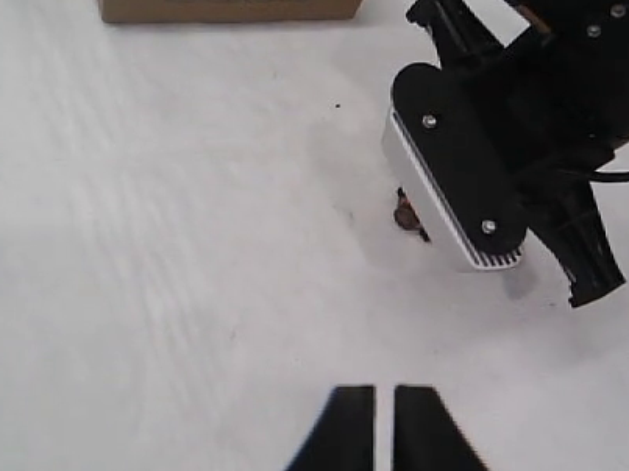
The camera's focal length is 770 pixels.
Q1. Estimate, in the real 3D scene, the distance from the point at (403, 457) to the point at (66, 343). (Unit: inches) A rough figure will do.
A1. Around 12 in.

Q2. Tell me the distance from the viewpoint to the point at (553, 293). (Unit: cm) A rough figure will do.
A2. Around 44 cm.

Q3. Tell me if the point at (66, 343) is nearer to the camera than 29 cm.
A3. No.

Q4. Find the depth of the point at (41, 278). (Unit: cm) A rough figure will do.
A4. Around 37 cm.

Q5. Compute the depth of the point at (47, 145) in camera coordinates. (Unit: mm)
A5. Around 404 mm.

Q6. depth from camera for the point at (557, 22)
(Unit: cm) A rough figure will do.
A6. Around 27 cm.

